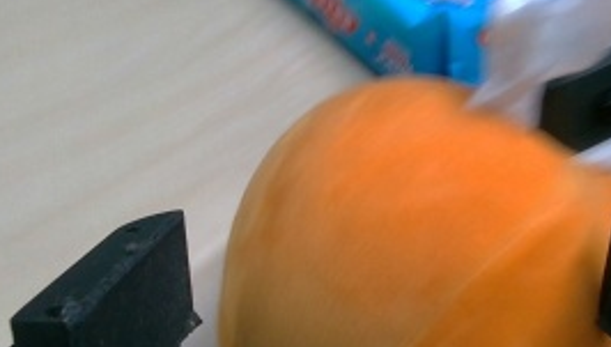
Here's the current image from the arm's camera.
- depth at the point at column 217, row 244: 21.2 cm
- point-to-point distance the orange pumpkin at pixel column 416, row 281–the point at column 281, row 58: 24.9 cm
- the point at column 281, row 58 z-depth: 32.4 cm
- depth at the orange pumpkin at pixel column 416, row 281: 9.6 cm
